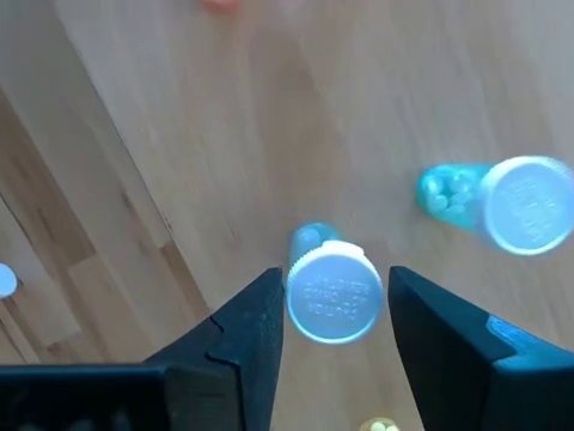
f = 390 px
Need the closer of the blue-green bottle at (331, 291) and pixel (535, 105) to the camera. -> The blue-green bottle at (331, 291) is in front.
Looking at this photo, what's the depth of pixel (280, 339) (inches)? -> It's 3.6in away.
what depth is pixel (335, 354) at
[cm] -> Around 17.0cm.
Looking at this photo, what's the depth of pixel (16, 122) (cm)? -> Looks like 30.0cm.
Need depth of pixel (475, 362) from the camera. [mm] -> Depth: 62mm.
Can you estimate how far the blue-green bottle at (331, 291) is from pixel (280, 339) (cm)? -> Estimated: 2.0cm.
